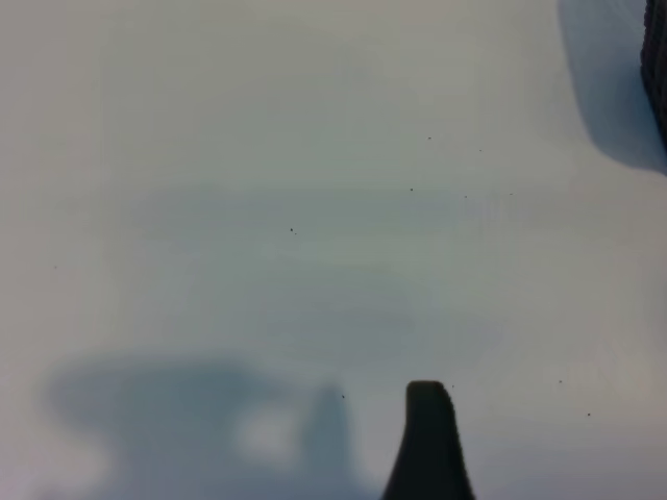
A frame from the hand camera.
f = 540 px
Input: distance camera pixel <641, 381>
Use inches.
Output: 11.2 inches, roughly.
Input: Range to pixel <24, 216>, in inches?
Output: I'd estimate 12.7 inches.
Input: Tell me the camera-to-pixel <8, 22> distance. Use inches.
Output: Approximately 15.6 inches.
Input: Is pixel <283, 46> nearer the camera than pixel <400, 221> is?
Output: No
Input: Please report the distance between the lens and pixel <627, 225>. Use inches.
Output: About 13.0 inches.
